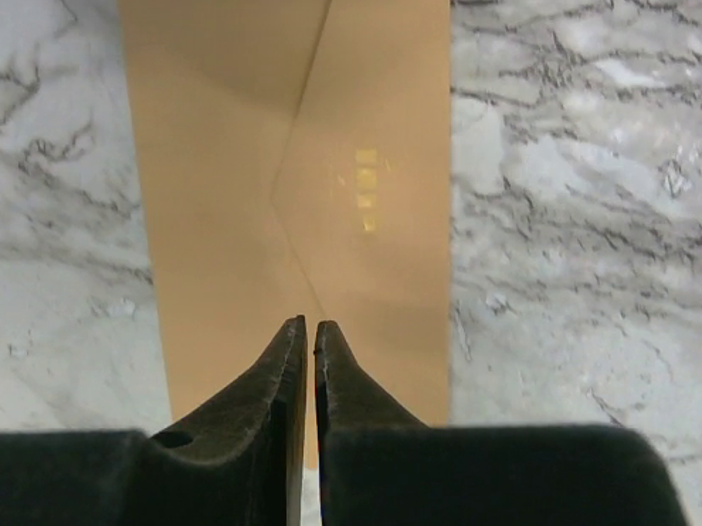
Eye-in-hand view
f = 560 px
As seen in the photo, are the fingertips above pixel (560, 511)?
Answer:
Yes.
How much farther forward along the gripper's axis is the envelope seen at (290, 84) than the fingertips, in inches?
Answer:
Roughly 3.3 inches.
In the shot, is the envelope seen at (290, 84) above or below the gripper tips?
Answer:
Above.
